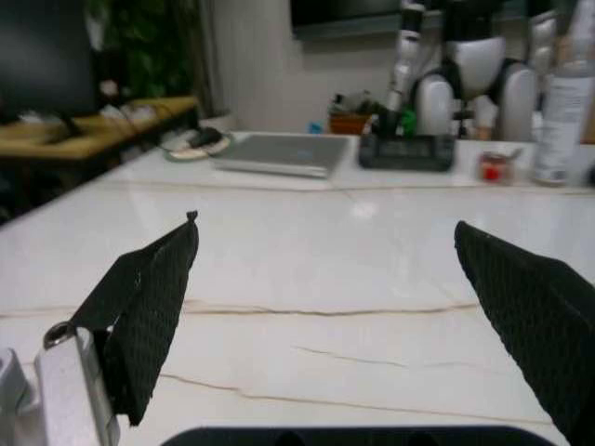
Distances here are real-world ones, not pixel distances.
How far is pixel (354, 57) away from pixel (164, 50)? No need to be exact.
Answer:
about 1524 mm
How far does pixel (354, 57) lie from the point of view of this shot? No need to be exact.
Answer:
about 2315 mm
Tell me if pixel (467, 65) is nearer to the camera than 600 mm. Yes or no?
Answer:
no
So how far away from us is pixel (533, 312) in this picture? No need to be exact.
Answer:
about 84 mm
Not the pixel distance, the real one: how far is pixel (368, 318) from pixel (276, 366)? No need to be exact.
Answer:
about 114 mm
For pixel (164, 50) and pixel (276, 366), whose distance to the camera is larger?
Answer:
pixel (164, 50)
